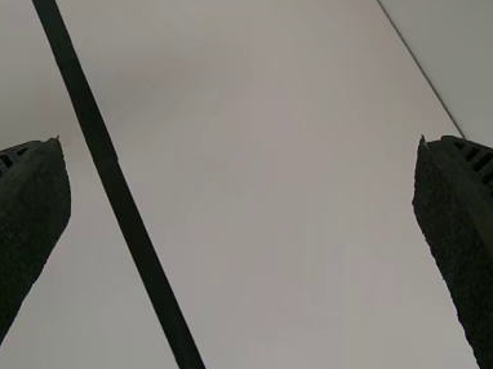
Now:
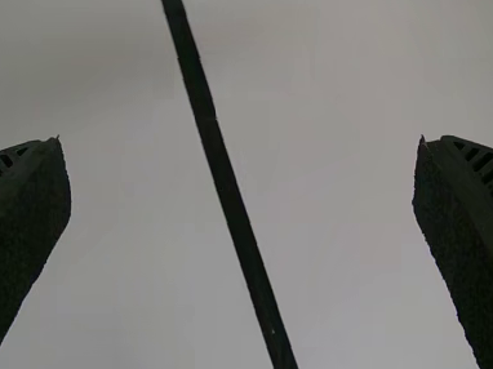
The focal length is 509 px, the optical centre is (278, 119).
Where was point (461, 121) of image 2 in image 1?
[359, 140]
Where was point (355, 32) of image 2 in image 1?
[250, 66]
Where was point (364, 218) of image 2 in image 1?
[275, 245]
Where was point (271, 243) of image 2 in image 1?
[184, 282]
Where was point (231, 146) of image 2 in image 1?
[135, 190]
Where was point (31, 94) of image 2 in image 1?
out of view
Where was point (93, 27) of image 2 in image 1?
out of view
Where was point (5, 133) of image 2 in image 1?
out of view
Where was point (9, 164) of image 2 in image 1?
on the gripper
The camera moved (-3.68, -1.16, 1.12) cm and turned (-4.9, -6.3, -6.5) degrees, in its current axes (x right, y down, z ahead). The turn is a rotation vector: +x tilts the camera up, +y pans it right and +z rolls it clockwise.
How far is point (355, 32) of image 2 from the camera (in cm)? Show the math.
Same point in image 1: (250, 66)
Lens distortion: small
Without the rotation = (250, 66) rotated by (4.9, 6.3, 6.5) degrees = (315, 22)
Parallax in x = 315 − 355 = -40 px
Pixels from centre = 315 − 278 = 37 px
Depth = (focal length × move right − pixels from centre × move ahead) / parallax = (509 × (-3.68) − 37 × 1.12) / (-40) = (-1873.12 − 41.44) / (-40) = -1914.56 / (-40) = 47.9 cm
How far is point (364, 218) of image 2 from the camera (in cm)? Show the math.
Same point in image 1: (275, 245)
Lens distortion: small
Without the rotation = (275, 245) rotated by (4.9, 6.3, 6.5) degrees = (319, 202)
Parallax in x = 319 − 364 = -45 px
Pixels from centre = 319 − 278 = 41 px
Depth = (focal length × move right − pixels from centre × move ahead) / parallax = (509 × (-3.68) − 41 × 1.12) / (-45) = (-1873.12 − 45.92) / (-45) = -1919.04 / (-45) = 42.6 cm
